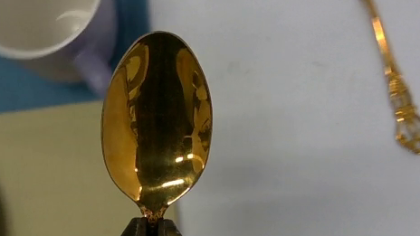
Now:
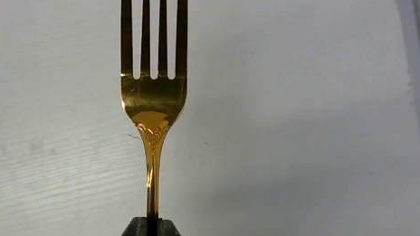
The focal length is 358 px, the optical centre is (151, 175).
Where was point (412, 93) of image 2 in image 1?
out of view
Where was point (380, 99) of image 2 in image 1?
out of view
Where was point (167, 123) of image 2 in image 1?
moved
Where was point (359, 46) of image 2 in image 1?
out of view
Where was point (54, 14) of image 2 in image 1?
out of view
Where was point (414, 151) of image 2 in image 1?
out of view
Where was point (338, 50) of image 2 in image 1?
out of view
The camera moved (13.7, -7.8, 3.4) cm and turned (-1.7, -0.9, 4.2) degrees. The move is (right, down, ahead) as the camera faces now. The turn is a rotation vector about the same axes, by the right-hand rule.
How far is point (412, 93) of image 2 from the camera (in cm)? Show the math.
Same point in image 1: out of view, so can't triangulate
Depth: about 22.4 cm
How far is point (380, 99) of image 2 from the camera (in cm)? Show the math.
Same point in image 1: out of view, so can't triangulate
Depth: about 22.4 cm
